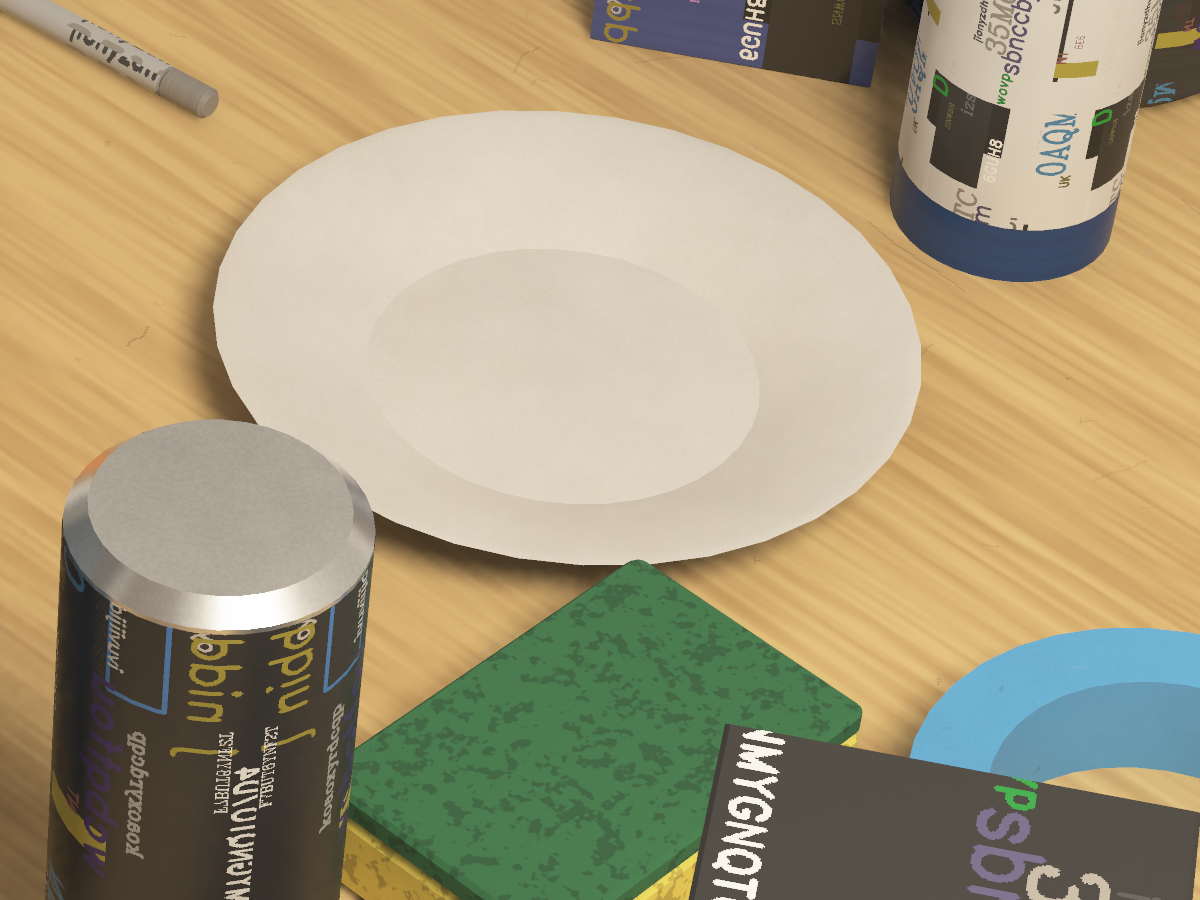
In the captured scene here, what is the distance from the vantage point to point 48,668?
1.004 metres

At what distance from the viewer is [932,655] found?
1.034 m

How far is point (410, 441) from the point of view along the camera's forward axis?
1.062 m

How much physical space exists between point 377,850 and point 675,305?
19.8 centimetres

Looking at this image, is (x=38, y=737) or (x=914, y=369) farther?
(x=914, y=369)

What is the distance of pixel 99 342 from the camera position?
108.2 cm

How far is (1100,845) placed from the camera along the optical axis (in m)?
0.708

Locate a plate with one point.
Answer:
(570, 336)

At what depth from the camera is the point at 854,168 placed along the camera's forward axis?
45.58 inches

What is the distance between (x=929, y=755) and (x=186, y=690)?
19.4cm

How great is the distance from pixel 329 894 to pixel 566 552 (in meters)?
0.148

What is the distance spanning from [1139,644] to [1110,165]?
6.04 inches

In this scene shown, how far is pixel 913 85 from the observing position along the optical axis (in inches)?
44.24

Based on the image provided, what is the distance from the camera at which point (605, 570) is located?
3.423 feet

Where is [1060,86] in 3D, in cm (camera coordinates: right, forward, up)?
(10.1, 109.6, 8.0)

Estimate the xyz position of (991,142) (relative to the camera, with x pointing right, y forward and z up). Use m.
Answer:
(0.087, 1.108, 0.068)

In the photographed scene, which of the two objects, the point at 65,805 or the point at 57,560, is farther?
the point at 57,560

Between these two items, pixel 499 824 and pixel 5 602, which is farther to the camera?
pixel 5 602
